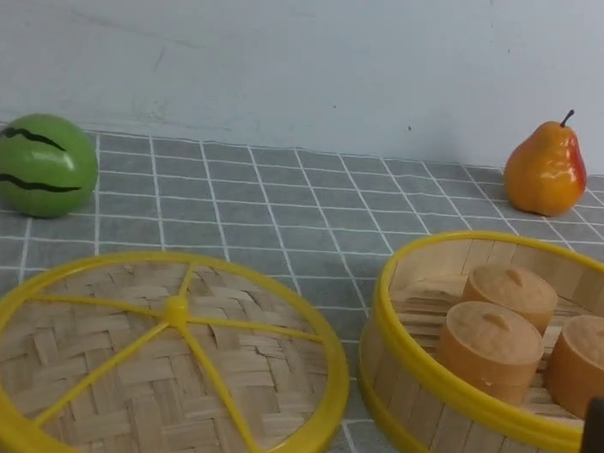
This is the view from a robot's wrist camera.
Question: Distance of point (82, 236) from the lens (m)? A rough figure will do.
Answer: Maybe 0.59 m.

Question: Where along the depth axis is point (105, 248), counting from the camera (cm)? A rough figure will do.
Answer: Depth: 58 cm.

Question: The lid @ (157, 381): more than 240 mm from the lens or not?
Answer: Yes

